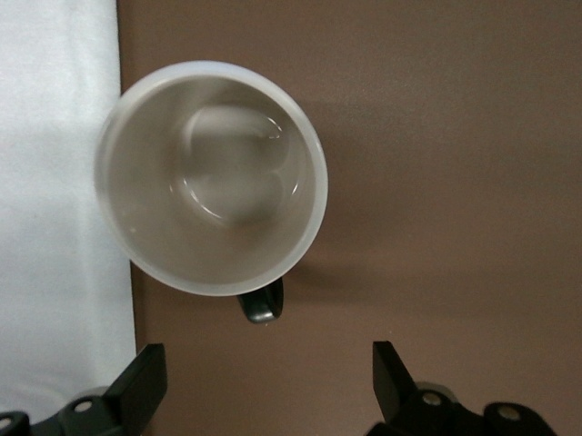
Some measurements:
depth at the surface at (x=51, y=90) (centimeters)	21
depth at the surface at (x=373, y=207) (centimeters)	23
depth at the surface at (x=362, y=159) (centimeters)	22
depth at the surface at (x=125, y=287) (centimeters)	24
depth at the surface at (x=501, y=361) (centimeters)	25
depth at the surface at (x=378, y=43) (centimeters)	20
